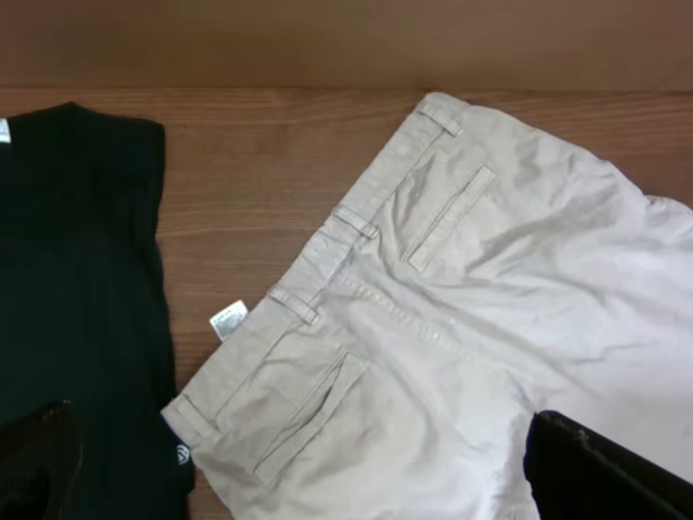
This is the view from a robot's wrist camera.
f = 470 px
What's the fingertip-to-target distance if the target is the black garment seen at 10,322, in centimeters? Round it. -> About 44 centimeters straight-line.
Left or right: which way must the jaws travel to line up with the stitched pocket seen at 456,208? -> The stitched pocket seen at 456,208? right.
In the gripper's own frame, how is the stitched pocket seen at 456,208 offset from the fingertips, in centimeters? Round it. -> Measured from the fingertips in the gripper's frame, the stitched pocket seen at 456,208 lies 16 centimeters to the right, 9 centimeters down and 39 centimeters forward.
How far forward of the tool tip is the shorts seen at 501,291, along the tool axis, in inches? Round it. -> Estimated 13 inches.
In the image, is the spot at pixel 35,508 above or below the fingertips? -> The spot at pixel 35,508 appears below the fingertips in the image.
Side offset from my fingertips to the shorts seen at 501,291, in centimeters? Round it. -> 20 centimeters to the right, approximately.
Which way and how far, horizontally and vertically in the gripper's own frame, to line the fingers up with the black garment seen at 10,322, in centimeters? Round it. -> In the tool frame, pointing the fingers straight at the black garment seen at 10,322 calls for a shift of 28 centimeters to the left and 17 centimeters down.
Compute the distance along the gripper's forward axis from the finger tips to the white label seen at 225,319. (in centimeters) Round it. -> That'd be 32 centimeters.
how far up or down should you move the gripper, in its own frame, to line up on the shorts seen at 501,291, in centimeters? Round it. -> The TCP, moving up or down in the gripper's frame to center on the shorts seen at 501,291, needs to go 16 centimeters down.
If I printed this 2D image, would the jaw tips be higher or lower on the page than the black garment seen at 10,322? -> The jaw tips are lower in the 2D image.
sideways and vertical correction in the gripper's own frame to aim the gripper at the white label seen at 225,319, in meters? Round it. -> Aligning the claw with the white label seen at 225,319 in the gripper's own frame takes 0.08 meters to the left and 0.18 meters down.
